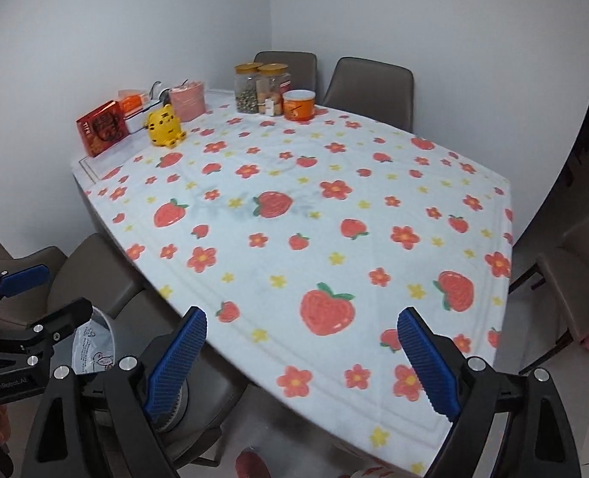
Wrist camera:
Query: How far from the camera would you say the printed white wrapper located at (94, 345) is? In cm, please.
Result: Around 37.4 cm.
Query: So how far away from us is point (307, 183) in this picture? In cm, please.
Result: The depth is 57.5 cm.
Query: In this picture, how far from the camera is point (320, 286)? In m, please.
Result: I'd say 0.404 m.
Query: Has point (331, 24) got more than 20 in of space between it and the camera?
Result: Yep.
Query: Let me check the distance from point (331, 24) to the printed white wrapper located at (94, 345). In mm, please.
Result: Best guess: 1630 mm.
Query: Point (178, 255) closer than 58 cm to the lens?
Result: Yep.
